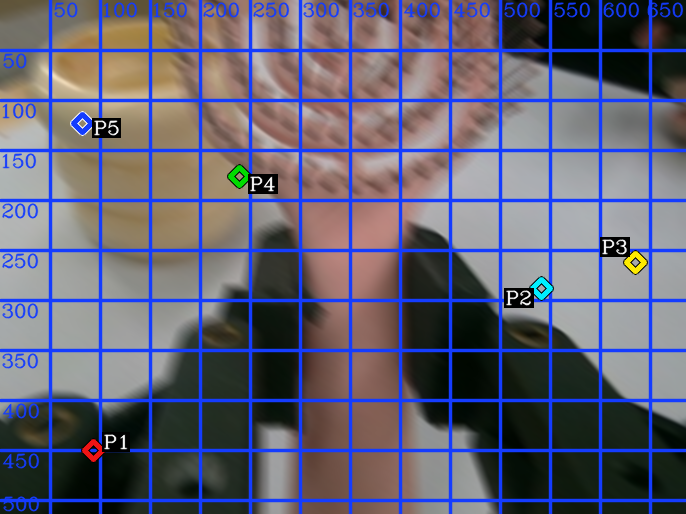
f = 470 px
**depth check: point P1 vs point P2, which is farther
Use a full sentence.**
Of the pair point P1 and point P2, the one farther out is point P2.

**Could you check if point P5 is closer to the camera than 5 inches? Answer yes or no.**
No.

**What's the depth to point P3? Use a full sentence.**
Relative to the camera, point P3 sits at a depth of 11.9 inches.

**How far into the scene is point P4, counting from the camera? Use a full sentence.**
The z-distance from the camera to point P4 is 10.4 inches.

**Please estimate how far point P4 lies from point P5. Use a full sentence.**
Point P4 and point P5 sit about 3.6 inches from each other.

